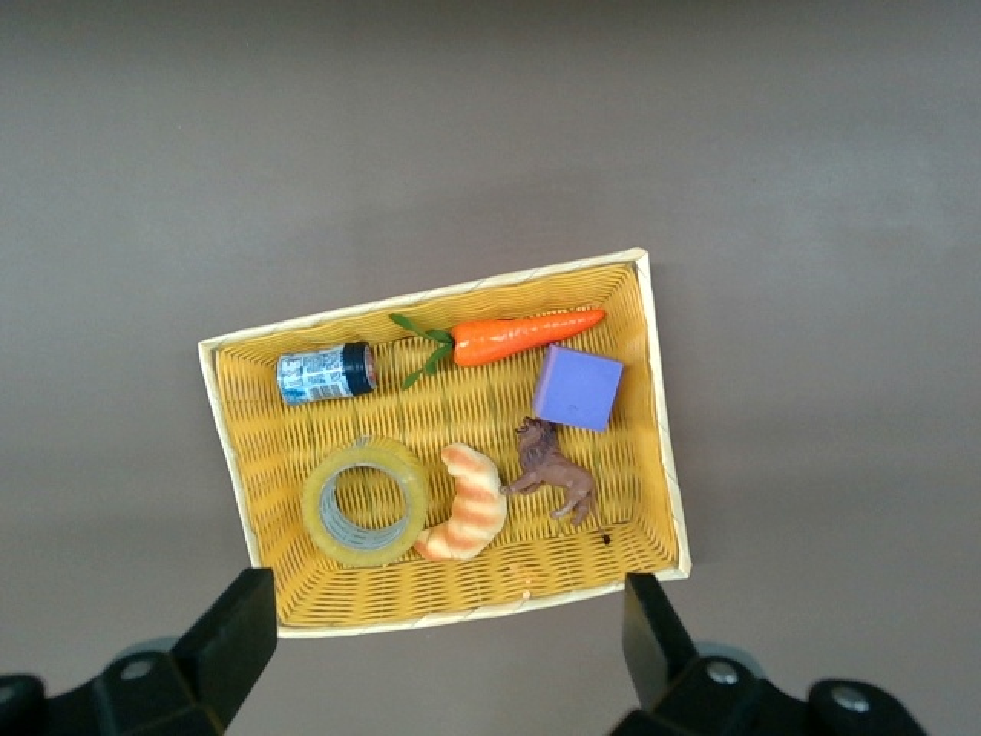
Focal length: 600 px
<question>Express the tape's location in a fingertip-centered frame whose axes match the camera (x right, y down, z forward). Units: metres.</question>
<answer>(-0.114, 0.099, 0.374)</answer>
